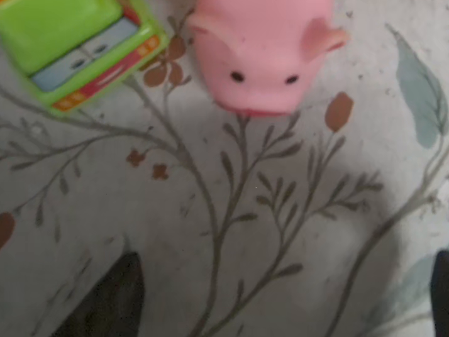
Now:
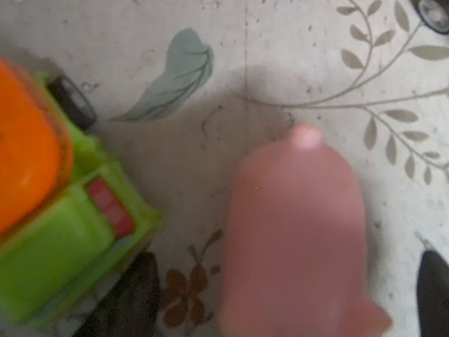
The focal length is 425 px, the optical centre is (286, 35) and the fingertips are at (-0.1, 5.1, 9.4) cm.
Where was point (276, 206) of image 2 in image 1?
out of view
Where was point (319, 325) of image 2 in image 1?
[285, 38]
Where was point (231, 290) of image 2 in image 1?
[203, 4]
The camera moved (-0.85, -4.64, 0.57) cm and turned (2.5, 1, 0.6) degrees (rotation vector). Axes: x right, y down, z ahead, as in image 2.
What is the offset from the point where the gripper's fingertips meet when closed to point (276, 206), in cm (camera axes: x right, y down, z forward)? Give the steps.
In image 1: out of view, so can't triangulate
Depth by eye ~ 8.4 cm
Right of the camera ~ -0.2 cm
Down from the camera ~ 3.2 cm
From the fingertips = (right, down, depth) - fingertips = (-0.2, 3.2, 8.4) - (-0.1, 5.1, 9.4) = (-0.1, -1.9, -1.0) cm
Between the fingers? no
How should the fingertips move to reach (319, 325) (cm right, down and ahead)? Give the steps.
In image 1: (285, 38)
Lens distortion: small
With the camera's turn undone = (285, 38) rotated by (-2.5, -1, -0.6) degrees = (278, 57)
Shift in y = 57 - 325 = -268 px
Pixels from centre = 57 - 35 = 22 px
Depth = (focal length * move down - pixels from centre * move ahead) / shift = (425 * (-4.64) - 22 * 0.57) / (-268) = (-1972 - 12.54) / (-268) = -1984.54 / (-268) = 7.4 cm
Right of the camera ~ 0.6 cm
Down from the camera ~ 4.7 cm
From the fingertips = (right, down, depth) - fingertips = (0.6, 4.7, 7.4) - (-0.1, 5.1, 9.4) = (0.7, -0.4, -2.0) cm
Between the fingers? maybe
